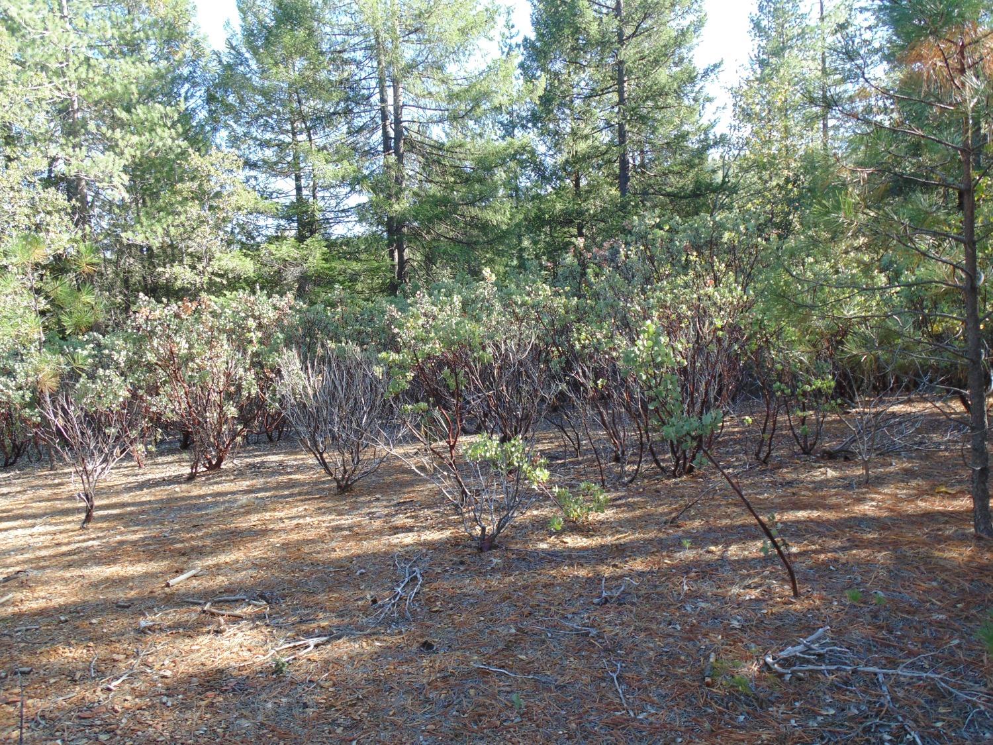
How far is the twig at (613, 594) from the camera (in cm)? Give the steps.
Opposite edges: (593, 603), (626, 577)
Actual size ≈ 25.7 cm
Size in the image = √((626 - 593)² + (603 - 577)²) = 42 px
Focal length ≈ 770 px
Distance = focal length × actual size / size in the image = 770 × 25.7 / 42 = 471.2 cm
